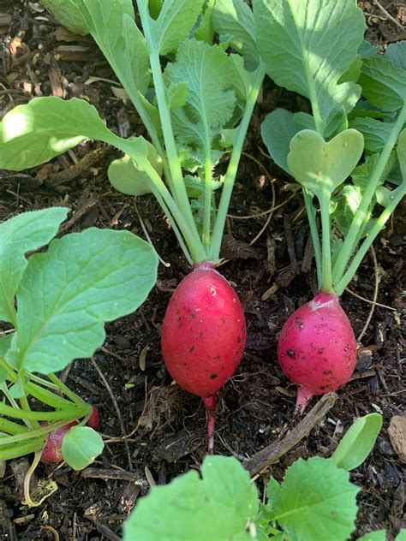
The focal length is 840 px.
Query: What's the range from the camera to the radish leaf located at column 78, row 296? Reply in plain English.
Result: Along the camera's viewing axis, the radish leaf located at column 78, row 296 is 0.272 m out.
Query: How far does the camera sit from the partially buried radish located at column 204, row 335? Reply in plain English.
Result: The photo places the partially buried radish located at column 204, row 335 at a depth of 0.308 m.
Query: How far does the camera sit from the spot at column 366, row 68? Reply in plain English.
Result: The scene depth at the spot at column 366, row 68 is 0.345 m.
